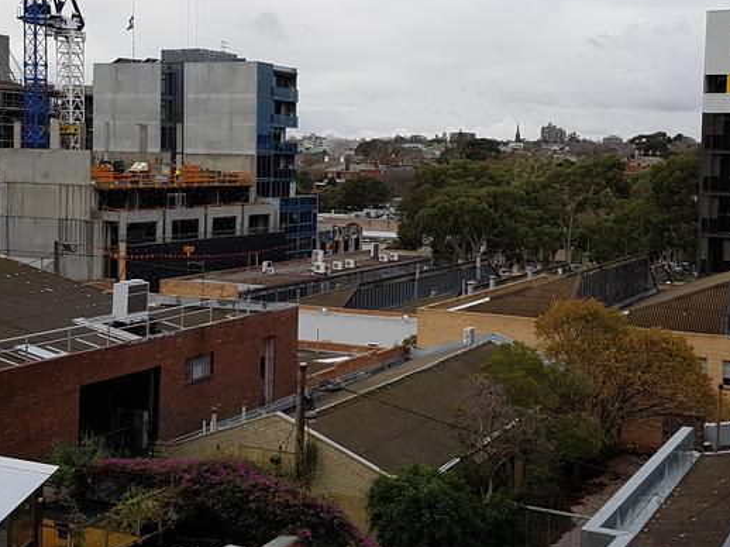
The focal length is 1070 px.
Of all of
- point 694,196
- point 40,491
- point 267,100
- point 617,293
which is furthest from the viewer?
point 267,100

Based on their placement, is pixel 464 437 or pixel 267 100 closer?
pixel 464 437

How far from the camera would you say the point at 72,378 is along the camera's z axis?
17663 mm

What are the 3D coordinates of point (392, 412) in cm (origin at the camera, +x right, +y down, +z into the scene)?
(51, 252, 1984)

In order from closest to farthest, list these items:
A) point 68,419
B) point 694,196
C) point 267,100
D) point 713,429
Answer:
point 713,429 → point 68,419 → point 694,196 → point 267,100

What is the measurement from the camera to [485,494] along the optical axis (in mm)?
17621

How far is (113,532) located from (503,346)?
1109cm

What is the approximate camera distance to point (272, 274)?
4781 cm

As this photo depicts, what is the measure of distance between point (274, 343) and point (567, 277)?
46.1 feet

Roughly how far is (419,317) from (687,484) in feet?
55.4

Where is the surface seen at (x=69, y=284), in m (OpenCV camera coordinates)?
(-6.73, 0.22, 24.76)

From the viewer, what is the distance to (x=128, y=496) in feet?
44.6

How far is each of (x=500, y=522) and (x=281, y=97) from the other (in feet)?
173

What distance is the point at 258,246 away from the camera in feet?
200

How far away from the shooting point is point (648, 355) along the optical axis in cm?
2147

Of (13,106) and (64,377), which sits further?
(13,106)

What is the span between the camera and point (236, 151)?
2534 inches

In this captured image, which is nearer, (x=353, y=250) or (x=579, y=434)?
(x=579, y=434)

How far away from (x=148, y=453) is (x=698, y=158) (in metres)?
39.3

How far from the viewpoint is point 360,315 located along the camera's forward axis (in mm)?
31280

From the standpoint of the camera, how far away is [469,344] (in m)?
26.1

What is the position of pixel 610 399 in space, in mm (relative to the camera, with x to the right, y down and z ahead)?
(5048, 2571, 22018)

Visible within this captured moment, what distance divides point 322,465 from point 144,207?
38621 mm
